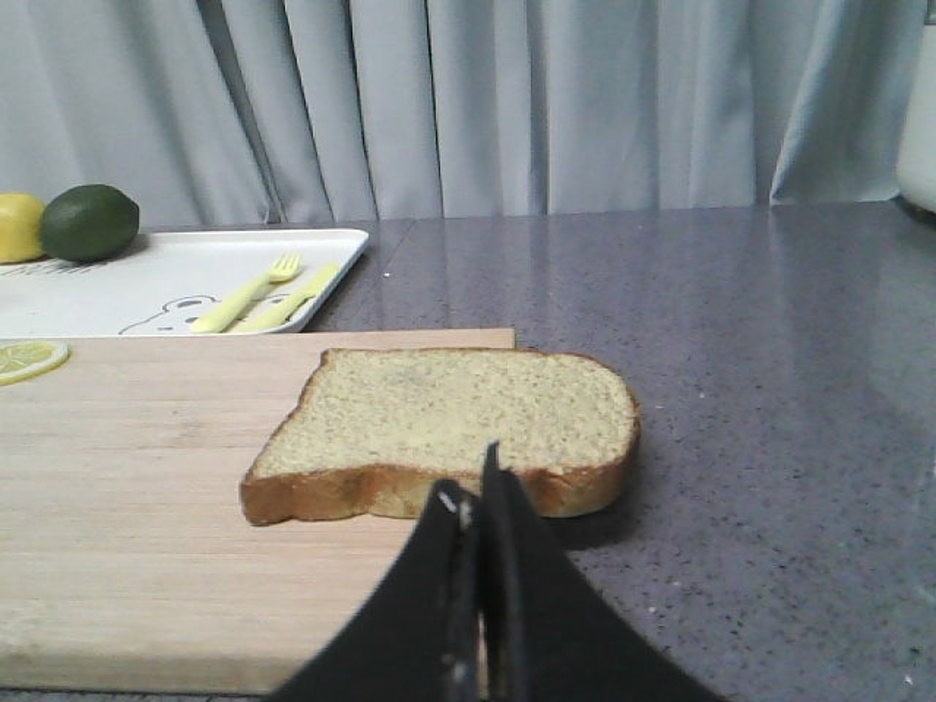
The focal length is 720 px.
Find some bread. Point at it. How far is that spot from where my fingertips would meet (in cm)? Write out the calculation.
Where the fingertips would meet: at (481, 531), depth ≈ 11.7 cm
Bread: at (455, 417), depth ≈ 28.0 cm
Forward = object depth − fingertip depth = 28.0 − 11.7 = 16.3 cm
Right of the fingertips ≈ -0.6 cm
Down from the fingertips ≈ 0.1 cm
Total distance = √(forward² + right² + down²) = √(16.3² + (-0.6)² + 0.1²) = 16.3 cm
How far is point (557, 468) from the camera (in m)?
0.25
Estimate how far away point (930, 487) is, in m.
0.28
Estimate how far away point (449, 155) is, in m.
0.75
